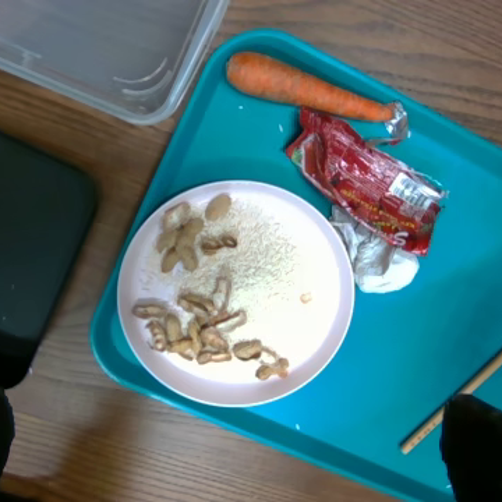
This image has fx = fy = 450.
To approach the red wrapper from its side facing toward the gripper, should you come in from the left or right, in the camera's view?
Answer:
left
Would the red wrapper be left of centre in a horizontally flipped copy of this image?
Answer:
yes
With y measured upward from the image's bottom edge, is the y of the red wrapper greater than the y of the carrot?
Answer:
no
